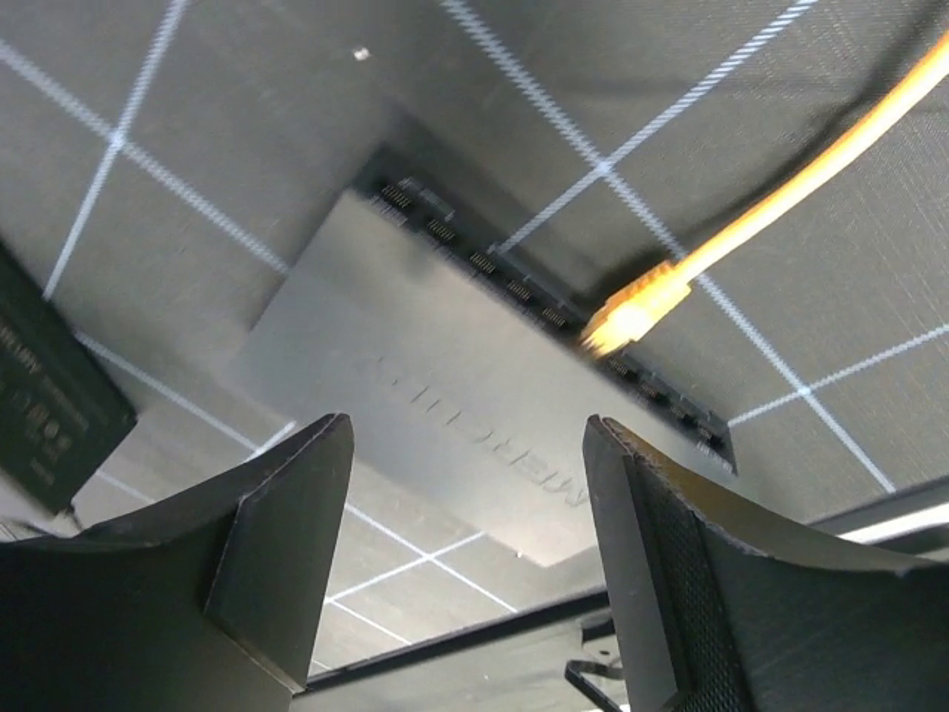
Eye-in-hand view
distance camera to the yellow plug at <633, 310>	173 millimeters.
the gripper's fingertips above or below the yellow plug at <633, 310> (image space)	Below.
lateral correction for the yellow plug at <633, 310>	Right.
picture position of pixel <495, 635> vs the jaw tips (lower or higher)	Lower.
